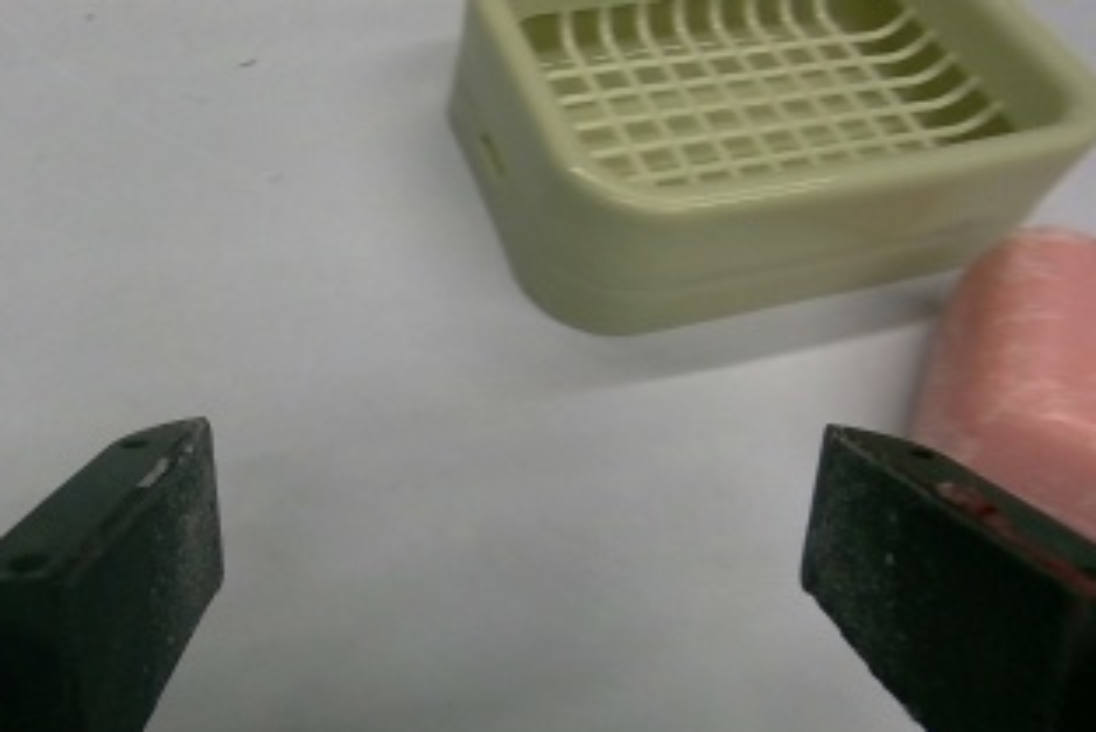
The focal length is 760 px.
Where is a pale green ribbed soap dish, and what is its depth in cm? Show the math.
Location: (744, 155)
Edge pixels: (470, 166), (1069, 166)
Apparent size = 1069 - 470 = 599 px
Physical size ≈ 12.1 cm
Distance from the camera = focal length · physical size / apparent size = 760 · 12.1 / 599 = 15.4 cm
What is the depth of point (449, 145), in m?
0.180
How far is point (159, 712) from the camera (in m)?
0.115
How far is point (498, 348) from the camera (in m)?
0.153
